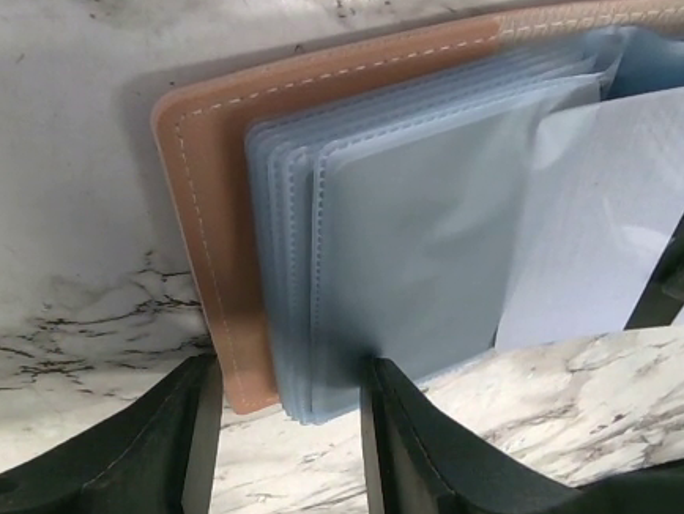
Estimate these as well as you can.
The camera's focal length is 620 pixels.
**Which object lies further away from the lens, the point at (103, 13) or the point at (312, 308)? Reply in plain English.**
The point at (312, 308), I'd say.

**Let me know the depth of the point at (54, 227). Reply in plain English.**
Estimated at 10.6 cm.

**Give me the depth of the point at (624, 306). Reply in plain English.**
About 16.3 cm.

